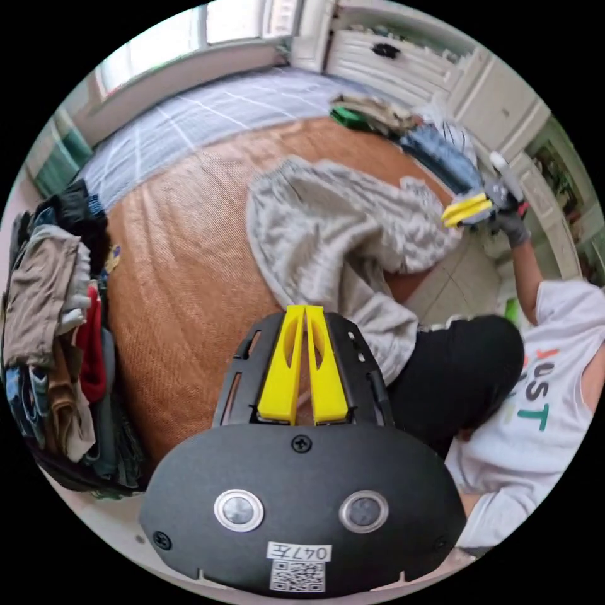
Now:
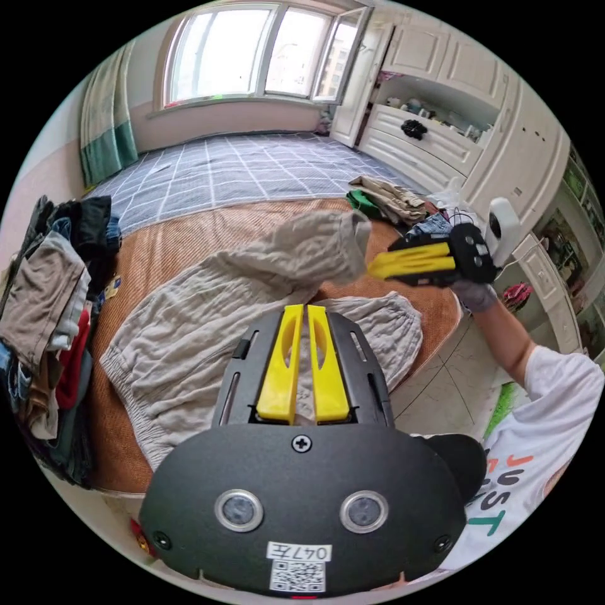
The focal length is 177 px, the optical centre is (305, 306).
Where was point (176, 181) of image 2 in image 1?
[142, 146]
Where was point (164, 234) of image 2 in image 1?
[150, 189]
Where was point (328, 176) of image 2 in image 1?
[303, 99]
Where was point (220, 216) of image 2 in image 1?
[205, 155]
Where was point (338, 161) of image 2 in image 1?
[308, 85]
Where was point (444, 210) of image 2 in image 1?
[433, 123]
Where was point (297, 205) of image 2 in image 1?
[281, 128]
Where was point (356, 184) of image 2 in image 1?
[337, 101]
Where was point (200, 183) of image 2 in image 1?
[169, 137]
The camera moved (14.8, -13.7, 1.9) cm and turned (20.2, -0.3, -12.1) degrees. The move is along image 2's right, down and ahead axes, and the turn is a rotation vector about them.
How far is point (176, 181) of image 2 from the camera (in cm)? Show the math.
Same point in image 1: (142, 146)
Lens distortion: too large to triangulate
Depth ~ 138.6 cm
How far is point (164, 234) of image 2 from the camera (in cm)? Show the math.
Same point in image 1: (150, 189)
Lens distortion: too large to triangulate
Depth ~ 95.9 cm
